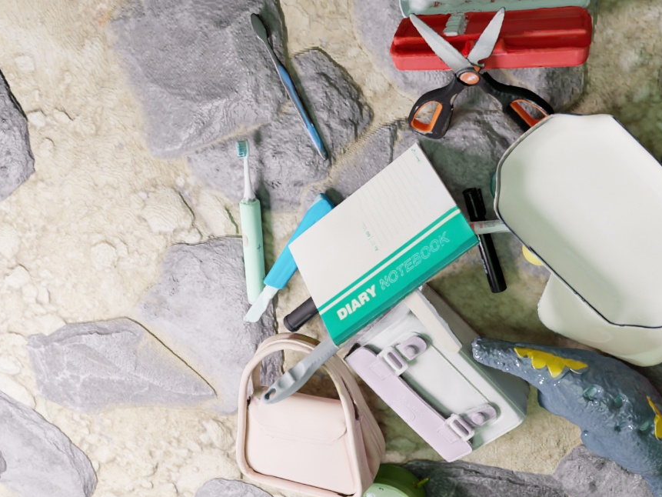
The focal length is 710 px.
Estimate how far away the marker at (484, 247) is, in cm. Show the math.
Opposite edges: (470, 187), (498, 292)
Physical size parallel to the image plane ~ 13.0 cm
Size in pixels = sqrt((498 - 470)**2 + (292 - 187)**2) = 109 px
Distance = focal length * physical size / size in pixels = 710 * 13.0 / 109 = 84.7 cm
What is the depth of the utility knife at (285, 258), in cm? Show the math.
Opposite edges: (329, 197), (250, 322)
Physical size parallel to the image plane ~ 19.0 cm
Size in pixels = sqrt((329 - 250)**2 + (322 - 197)**2) = 148 px
Distance = focal length * physical size / size in pixels = 710 * 19.0 / 148 = 91.1 cm
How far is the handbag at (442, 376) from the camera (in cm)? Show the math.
Opposite edges: (381, 317), (501, 436)
Physical size parallel to the image plane ~ 21.2 cm
Size in pixels = sqrt((501 - 381)**2 + (436 - 317)**2) = 169 px
Distance = focal length * physical size / size in pixels = 710 * 21.2 / 169 = 89.1 cm
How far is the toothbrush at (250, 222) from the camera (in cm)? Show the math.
Opposite edges: (245, 140), (257, 298)
Physical size parallel to the image plane ~ 20.4 cm
Size in pixels = sqrt((257 - 245)**2 + (298 - 140)**2) = 158 px
Distance = focal length * physical size / size in pixels = 710 * 20.4 / 158 = 91.7 cm
